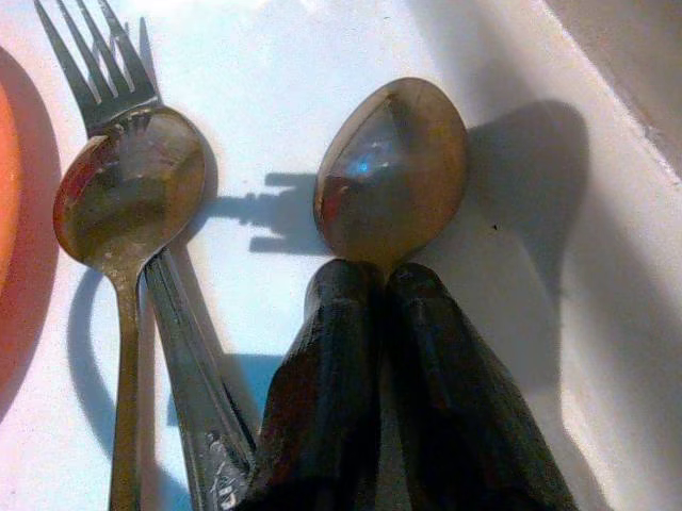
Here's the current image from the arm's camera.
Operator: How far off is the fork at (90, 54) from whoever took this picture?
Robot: 5.4 in
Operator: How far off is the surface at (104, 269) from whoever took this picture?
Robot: 4.0 in
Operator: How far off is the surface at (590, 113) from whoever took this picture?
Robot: 3.8 in
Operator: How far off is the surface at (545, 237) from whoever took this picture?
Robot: 3.9 in
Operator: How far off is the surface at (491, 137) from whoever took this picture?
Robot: 4.3 in
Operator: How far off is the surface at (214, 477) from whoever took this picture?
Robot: 3.2 in
